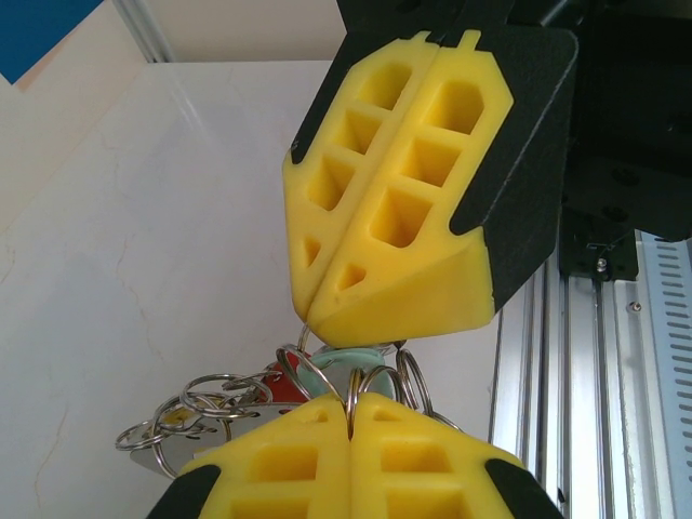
[request] What is the distance between the camera and the surface at (42, 119), in centimetres? Round it.
[reply] 66 cm
[request] Can you tell if the surface at (626, 366) is closer to the camera than the surface at (18, 441)?
[reply] Yes
[request] Which is farther away in this picture, the surface at (563, 397) or the surface at (397, 149)?
[reply] The surface at (563, 397)
